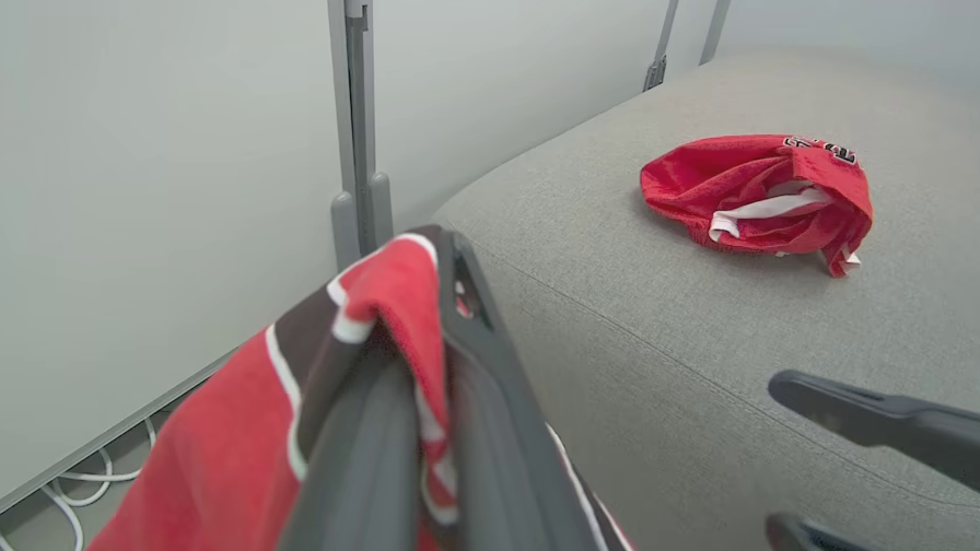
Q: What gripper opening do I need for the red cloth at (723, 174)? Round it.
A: 10cm.
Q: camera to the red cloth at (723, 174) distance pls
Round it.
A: 47cm.
